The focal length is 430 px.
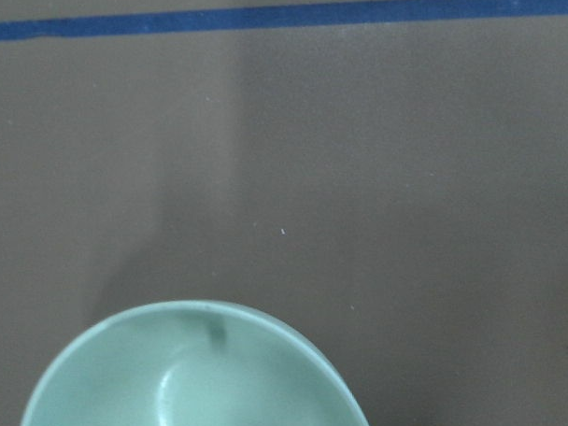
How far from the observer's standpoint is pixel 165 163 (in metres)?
0.210

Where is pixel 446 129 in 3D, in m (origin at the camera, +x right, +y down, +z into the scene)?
(0.072, -0.037, 0.192)

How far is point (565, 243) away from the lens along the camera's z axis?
0.187 meters

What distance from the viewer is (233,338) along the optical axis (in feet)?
0.640

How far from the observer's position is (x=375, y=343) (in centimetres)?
19.8

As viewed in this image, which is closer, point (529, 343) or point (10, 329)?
point (529, 343)

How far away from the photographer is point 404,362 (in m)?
0.197

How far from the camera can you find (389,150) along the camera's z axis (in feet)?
0.641

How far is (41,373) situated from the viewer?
222 millimetres

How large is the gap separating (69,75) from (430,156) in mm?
179

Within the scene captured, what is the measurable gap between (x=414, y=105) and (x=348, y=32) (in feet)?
0.147

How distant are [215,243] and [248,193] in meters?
0.029

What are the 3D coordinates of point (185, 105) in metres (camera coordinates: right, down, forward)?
(-0.047, -0.052, 0.208)

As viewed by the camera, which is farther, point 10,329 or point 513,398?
point 10,329

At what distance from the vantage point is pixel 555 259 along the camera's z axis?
7.37 inches

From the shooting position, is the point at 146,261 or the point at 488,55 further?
the point at 146,261

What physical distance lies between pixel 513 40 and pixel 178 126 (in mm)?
156

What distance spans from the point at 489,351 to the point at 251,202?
0.417ft

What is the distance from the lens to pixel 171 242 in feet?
0.690

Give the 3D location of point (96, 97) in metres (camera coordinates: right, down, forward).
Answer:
(-0.092, -0.057, 0.214)

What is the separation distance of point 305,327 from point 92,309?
0.107 meters
